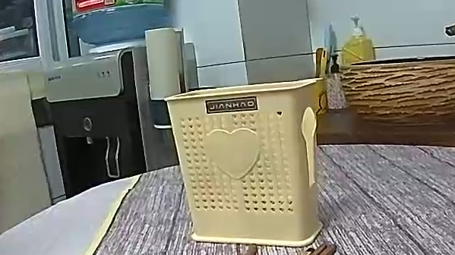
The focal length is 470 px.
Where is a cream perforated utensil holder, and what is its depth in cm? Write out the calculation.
Pixel: (245, 143)
Edges: (182, 174), (313, 161)
Apparent size = √((313 - 182)² + (174 - 161)²) = 132 px
Actual size ≈ 13.5 cm
Distance = focal length · actual size / apparent size = 470 · 13.5 / 132 = 48.1 cm
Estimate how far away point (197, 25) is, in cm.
120.4
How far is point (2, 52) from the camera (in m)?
1.123
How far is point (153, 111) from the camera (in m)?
1.075
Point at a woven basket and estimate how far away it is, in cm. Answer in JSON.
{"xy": [443, 84], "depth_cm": 92.8}
